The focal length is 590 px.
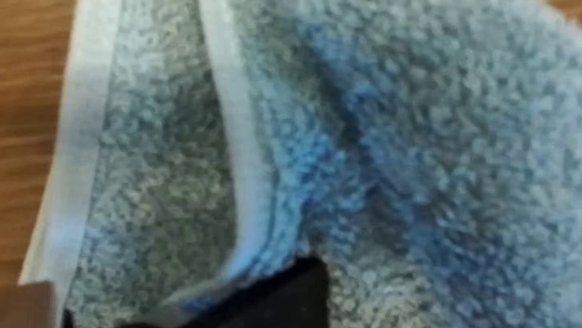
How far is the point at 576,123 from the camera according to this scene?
123 millimetres

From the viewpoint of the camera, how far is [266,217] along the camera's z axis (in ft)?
0.42

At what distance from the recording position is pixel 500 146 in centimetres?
12.2

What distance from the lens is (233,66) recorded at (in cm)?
12.9

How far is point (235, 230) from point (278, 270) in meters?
0.01

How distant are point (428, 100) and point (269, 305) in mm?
53

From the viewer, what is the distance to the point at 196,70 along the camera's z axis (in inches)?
5.24

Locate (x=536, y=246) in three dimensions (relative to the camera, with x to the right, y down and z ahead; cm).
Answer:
(5.3, 1.8, 12.4)

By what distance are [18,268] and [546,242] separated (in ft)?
0.40

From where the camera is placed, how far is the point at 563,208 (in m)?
0.12

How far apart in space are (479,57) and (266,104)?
4.7 cm

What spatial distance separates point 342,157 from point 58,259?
0.216ft

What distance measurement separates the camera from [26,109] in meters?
0.14

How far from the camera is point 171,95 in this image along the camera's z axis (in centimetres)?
13.4

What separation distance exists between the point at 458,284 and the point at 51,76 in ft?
0.33

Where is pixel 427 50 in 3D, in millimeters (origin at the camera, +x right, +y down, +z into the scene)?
(29, -24, 122)

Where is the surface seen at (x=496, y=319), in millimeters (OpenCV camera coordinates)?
(46, 35, 129)

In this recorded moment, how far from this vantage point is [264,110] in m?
0.13
